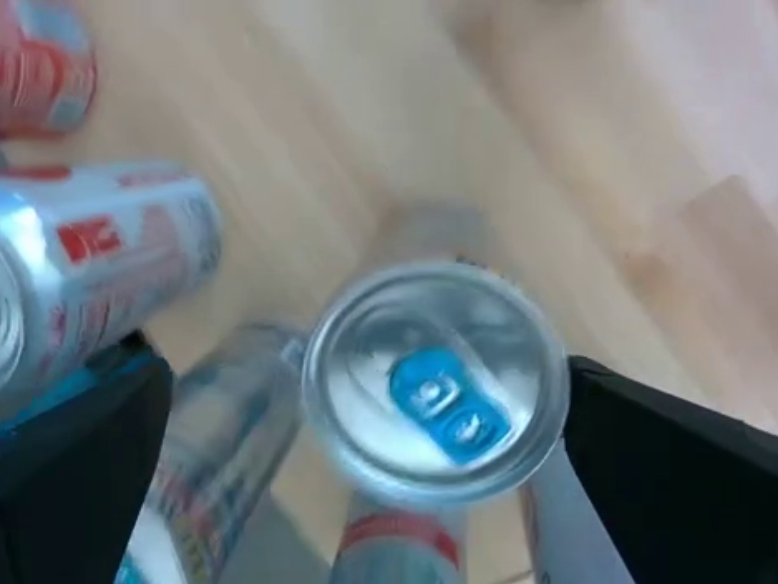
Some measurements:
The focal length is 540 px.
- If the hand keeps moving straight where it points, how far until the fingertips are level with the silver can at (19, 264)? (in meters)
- ~0.037 meters
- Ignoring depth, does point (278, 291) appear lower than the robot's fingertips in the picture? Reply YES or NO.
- NO
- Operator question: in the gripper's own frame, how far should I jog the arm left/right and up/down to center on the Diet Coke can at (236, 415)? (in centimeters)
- 3.8 centimeters to the left, 4.6 centimeters down
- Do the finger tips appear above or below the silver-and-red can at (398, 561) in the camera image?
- above
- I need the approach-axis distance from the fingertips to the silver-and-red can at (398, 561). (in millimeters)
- ~62 millimeters
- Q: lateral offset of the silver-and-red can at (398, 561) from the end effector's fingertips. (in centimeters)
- 2.1 centimeters to the right
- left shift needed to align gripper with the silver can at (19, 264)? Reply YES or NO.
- YES
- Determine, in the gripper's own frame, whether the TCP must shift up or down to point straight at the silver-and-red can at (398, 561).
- down
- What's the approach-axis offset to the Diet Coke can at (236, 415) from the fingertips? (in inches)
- ~2.5 inches
